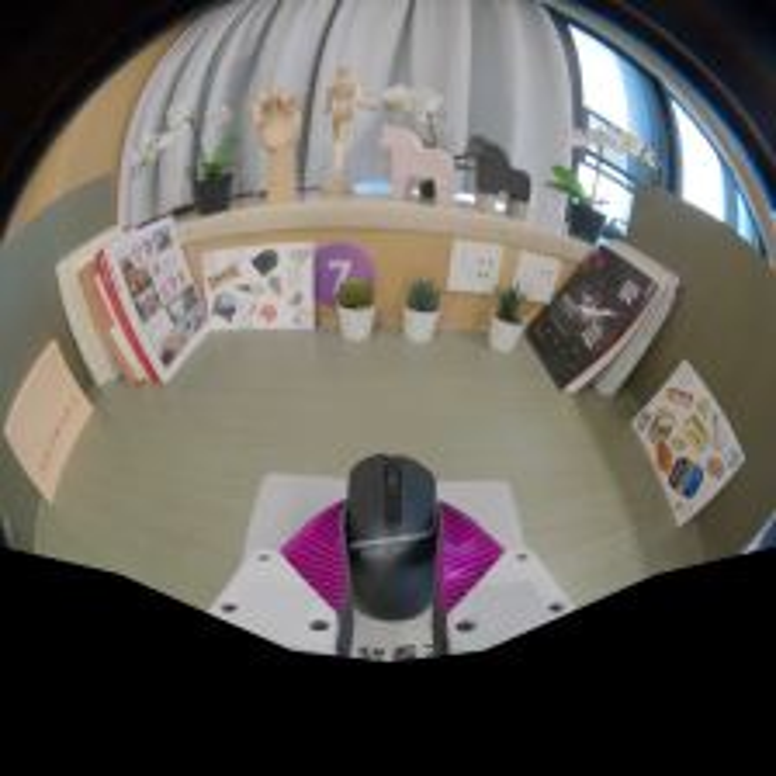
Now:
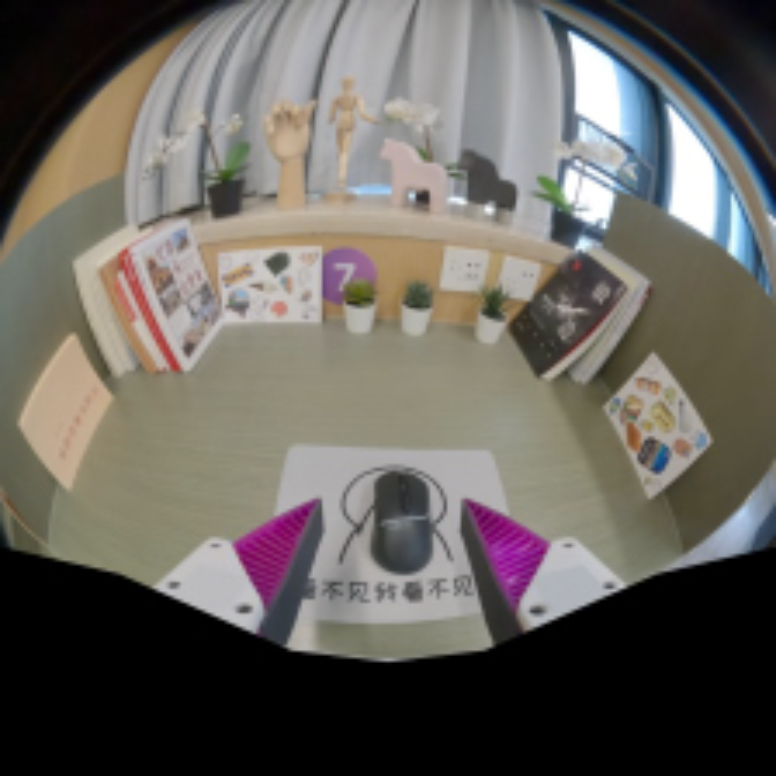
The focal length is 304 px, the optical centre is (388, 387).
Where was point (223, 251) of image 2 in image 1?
[208, 250]
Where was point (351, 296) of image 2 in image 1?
[346, 297]
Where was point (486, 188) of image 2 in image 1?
[497, 177]
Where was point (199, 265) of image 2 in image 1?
[182, 266]
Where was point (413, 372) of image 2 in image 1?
[417, 385]
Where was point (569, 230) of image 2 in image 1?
[588, 226]
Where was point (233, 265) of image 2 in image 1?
[219, 265]
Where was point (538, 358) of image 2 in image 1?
[560, 368]
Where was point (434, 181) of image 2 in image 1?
[440, 170]
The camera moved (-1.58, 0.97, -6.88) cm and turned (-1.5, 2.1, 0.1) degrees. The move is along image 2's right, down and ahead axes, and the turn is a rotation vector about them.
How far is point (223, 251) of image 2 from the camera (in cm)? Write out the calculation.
In image 1: (208, 250)
Lens distortion: too large to triangulate
Estimated depth ≈ 46.5 cm
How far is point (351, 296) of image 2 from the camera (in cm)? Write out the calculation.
In image 1: (346, 297)
Lens distortion: small
With the camera's turn undone = (346, 297) rotated by (1.5, -2.1, -0.1) degrees = (334, 288)
Shift in x = 334 - 351 = -17 px
Pixels from centre = 334 - 388 = -54 px
Depth = (focal length × move right - pixels from centre × move ahead) / shift = (304 × (-1.58) - (-54) × (-6.88)) / (-17) = (-480.32 - 371.52) / (-17) = -851.84 / (-17) = 50.1 cm
